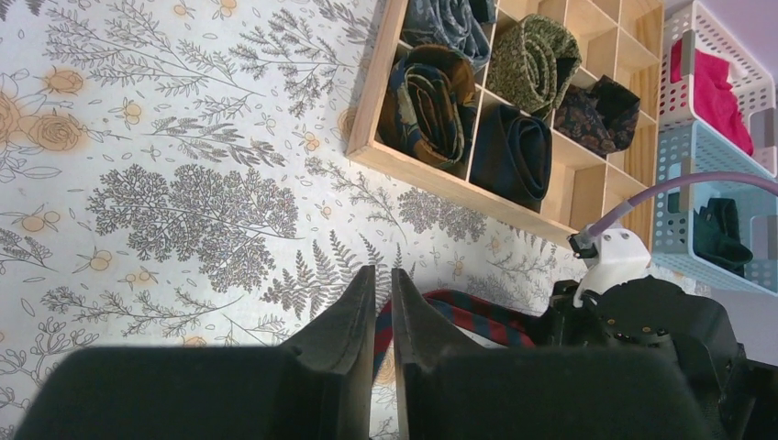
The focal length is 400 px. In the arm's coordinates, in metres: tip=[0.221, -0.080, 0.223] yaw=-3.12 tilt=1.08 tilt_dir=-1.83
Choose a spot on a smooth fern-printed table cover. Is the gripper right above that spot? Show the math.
Smooth fern-printed table cover: at (195, 220)
Where the gripper would land: (270, 276)
Gap right in the image ~ -0.062 m
Gap up in the image ~ 0.044 m
Image right, in the arm's axes = (cos(yaw), sin(yaw)) = (cos(-3.12), sin(-3.12)) = (-1.000, -0.022)
Image up, in the arm's axes = (-sin(yaw), cos(yaw)) = (0.022, -1.000)
Move = gap right * image right + gap up * image up = -0.062 * (-1.000, -0.022) + 0.044 * (0.022, -1.000) = (0.063, -0.043) m
Goal = tip + move = (0.221, -0.080) + (0.063, -0.043) = (0.284, -0.123) m
Length of the move = sqrt(0.063**2 + (-0.043)**2) = 0.076 m
Lined up (within 0.02 m)? 0.076 >= 0.02, so no
